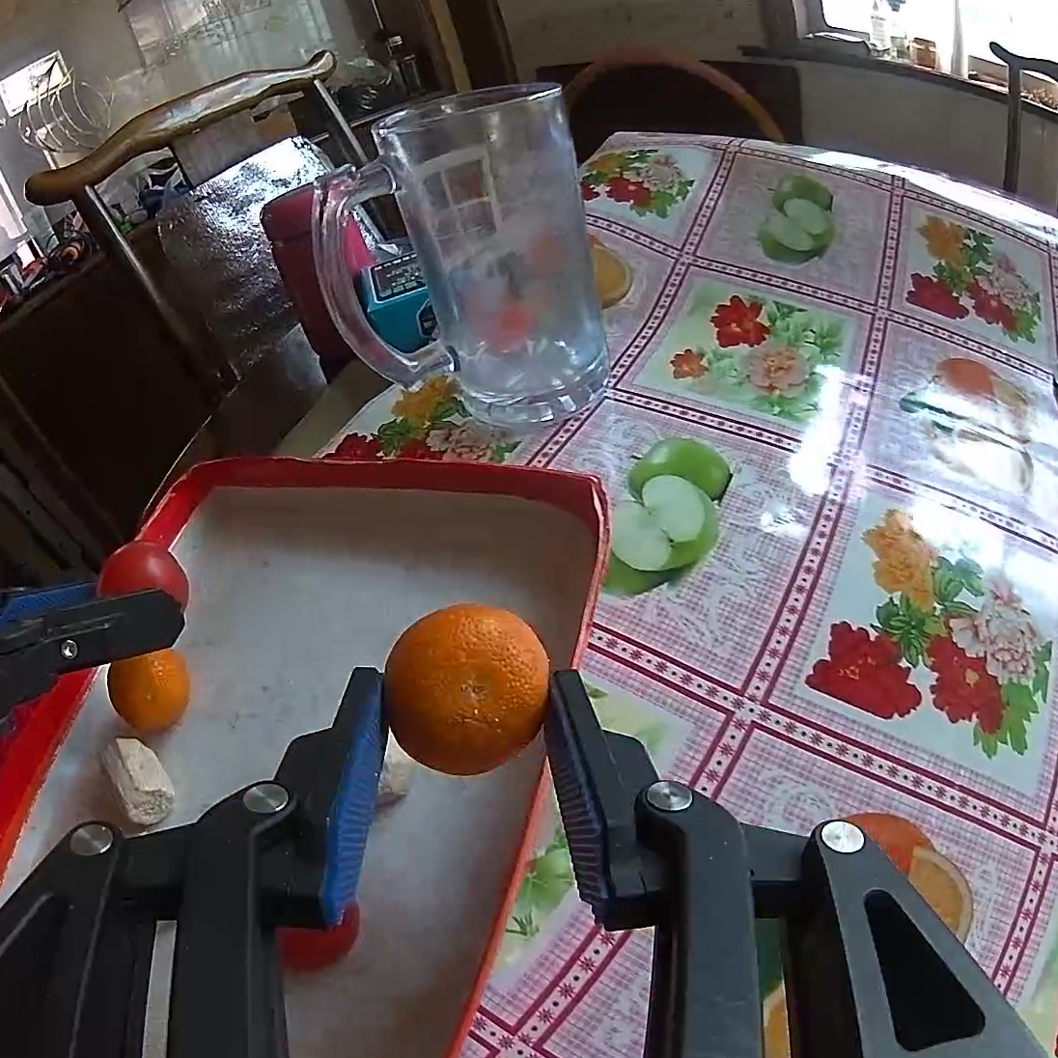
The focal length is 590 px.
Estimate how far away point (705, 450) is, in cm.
24.1
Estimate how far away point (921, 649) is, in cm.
15.4
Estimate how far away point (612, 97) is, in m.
1.32
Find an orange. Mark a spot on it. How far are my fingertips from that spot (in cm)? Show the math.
Where the fingertips would meet: pixel (467, 694), depth ≈ 12.9 cm
Orange: pixel (467, 685), depth ≈ 11.0 cm
Ahead = object depth − fingertip depth = 11.0 − 12.9 = -1.9 cm
Right of the fingertips ≈ 0.0 cm
Down from the fingertips ≈ -0.7 cm
Straight-line distance = √(ahead² + right² + down²) = √((-1.9)² + 0.0² + (-0.7)²) = 2.0 cm
